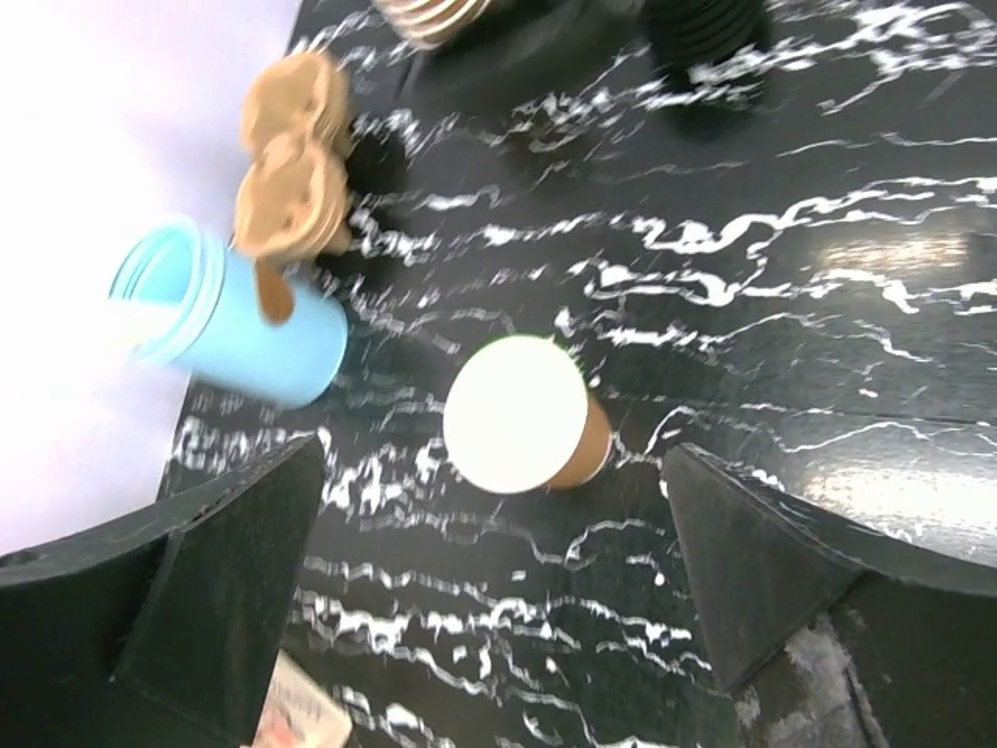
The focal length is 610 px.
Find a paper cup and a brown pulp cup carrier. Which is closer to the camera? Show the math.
Paper cup: at (524, 421), depth ≈ 33.9 cm
Brown pulp cup carrier: at (302, 92), depth ≈ 60.4 cm
Depths: 33.9 < 60.4
Answer: paper cup
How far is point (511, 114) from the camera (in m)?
0.529
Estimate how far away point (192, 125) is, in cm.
62.3
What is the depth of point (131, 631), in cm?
7.4
